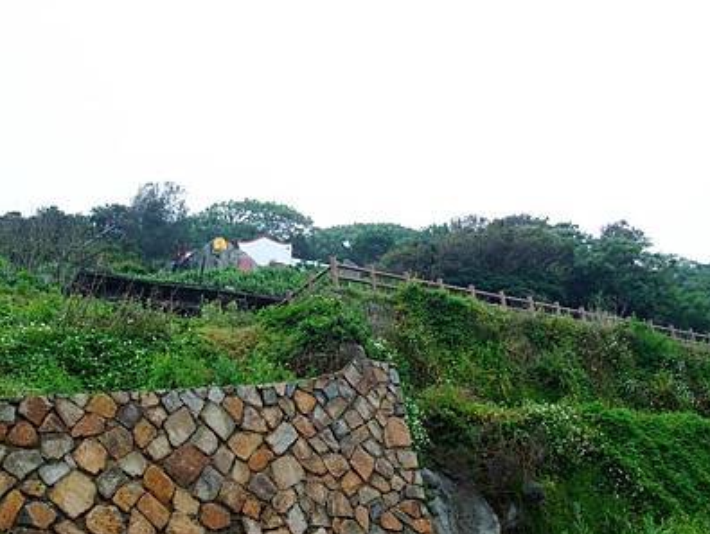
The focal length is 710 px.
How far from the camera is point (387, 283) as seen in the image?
55.2ft

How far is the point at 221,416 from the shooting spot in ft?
26.0

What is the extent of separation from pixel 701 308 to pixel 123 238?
27.8 metres

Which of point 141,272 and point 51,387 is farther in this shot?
point 141,272

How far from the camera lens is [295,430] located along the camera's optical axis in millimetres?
8485

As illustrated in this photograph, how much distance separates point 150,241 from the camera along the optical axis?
39.5 m

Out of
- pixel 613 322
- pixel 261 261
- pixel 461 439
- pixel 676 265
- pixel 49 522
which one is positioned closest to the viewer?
pixel 49 522

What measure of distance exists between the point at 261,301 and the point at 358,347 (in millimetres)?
6528

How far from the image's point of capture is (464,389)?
14.1 meters

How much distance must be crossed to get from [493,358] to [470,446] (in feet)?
16.9

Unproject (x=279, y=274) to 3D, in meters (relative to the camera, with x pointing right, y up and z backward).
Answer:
(-2.70, -0.28, -25.40)

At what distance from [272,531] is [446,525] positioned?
2919mm

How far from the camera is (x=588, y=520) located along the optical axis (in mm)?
10457

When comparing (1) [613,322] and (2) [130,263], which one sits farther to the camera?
(2) [130,263]

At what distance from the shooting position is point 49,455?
6637mm

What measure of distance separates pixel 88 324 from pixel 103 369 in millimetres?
1773

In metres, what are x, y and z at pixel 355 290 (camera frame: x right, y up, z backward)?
(0.00, -0.53, -15.75)

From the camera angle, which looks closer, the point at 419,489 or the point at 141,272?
the point at 419,489

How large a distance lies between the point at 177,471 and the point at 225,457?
0.60 metres

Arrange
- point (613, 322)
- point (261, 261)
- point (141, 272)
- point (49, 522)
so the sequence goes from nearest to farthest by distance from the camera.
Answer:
point (49, 522) < point (613, 322) < point (141, 272) < point (261, 261)

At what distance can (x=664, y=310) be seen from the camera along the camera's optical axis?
100ft

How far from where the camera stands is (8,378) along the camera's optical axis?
25.6 ft

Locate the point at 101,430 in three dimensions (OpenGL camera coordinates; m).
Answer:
(-2.54, -1.64, -7.04)
